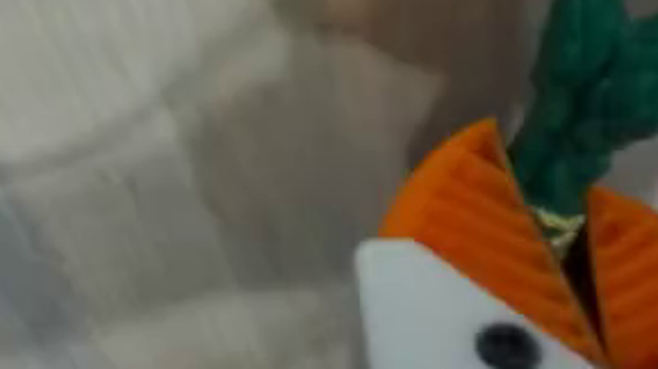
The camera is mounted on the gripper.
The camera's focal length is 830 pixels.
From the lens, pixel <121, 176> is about 222 mm away.
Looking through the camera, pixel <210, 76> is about 206 mm away.
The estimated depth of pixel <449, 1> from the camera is 199 mm.
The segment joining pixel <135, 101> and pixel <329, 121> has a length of 50 mm.
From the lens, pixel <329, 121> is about 217 mm away.
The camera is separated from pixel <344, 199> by 234 mm.
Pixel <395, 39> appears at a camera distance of 204 mm.
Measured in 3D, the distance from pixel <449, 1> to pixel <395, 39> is 16 mm.
